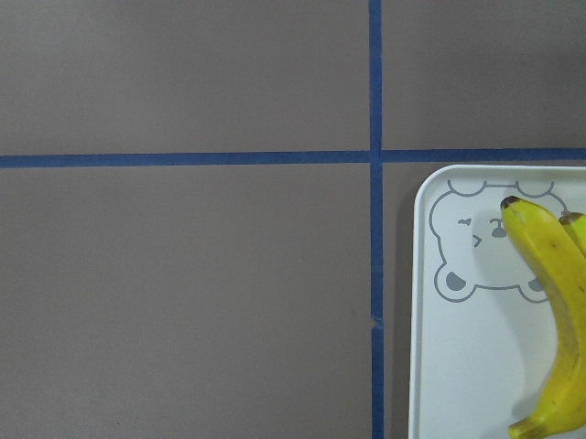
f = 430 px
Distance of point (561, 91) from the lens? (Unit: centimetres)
34.0
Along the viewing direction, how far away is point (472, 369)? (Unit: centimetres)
34.7
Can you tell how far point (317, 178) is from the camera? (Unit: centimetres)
34.4
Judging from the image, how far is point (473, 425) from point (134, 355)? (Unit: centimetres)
28.5
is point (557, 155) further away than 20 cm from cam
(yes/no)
Yes.
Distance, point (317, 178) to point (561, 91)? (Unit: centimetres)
20.8
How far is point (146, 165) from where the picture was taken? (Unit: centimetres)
34.5
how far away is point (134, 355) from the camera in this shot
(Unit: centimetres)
35.0
